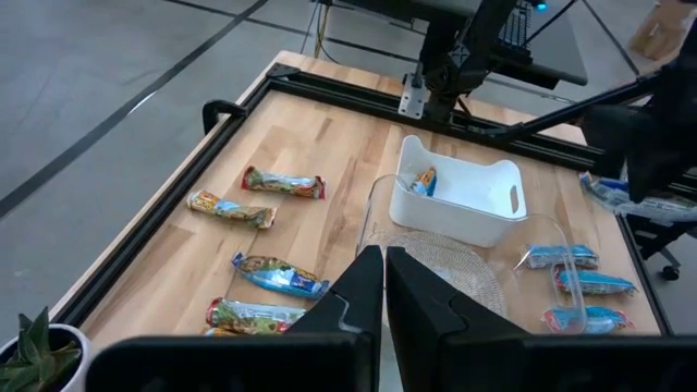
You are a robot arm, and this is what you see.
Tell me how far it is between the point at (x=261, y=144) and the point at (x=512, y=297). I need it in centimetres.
~48.0 cm
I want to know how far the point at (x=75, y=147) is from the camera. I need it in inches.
Its depth is about 67.4 in.
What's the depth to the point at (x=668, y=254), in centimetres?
Maybe 173.6 cm.
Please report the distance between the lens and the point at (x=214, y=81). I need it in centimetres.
It's about 226.4 cm away.
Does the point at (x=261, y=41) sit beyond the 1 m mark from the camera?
yes
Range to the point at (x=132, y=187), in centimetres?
Its depth is about 159.7 cm.
